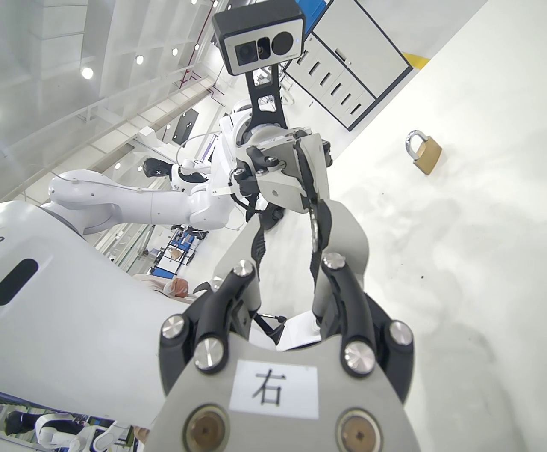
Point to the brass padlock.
(423, 152)
